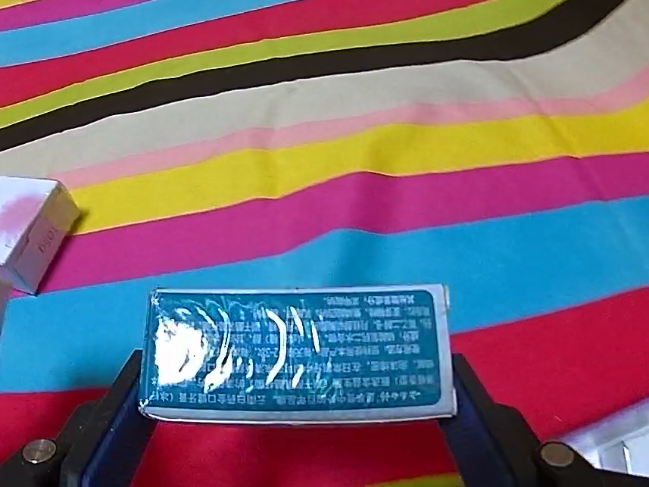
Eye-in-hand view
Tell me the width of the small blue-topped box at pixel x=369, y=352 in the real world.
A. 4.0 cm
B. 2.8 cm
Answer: B
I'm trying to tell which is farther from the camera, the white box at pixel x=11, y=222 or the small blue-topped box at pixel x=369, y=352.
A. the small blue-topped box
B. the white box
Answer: B
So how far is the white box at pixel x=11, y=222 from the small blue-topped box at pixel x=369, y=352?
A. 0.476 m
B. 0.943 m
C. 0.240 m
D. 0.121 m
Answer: C
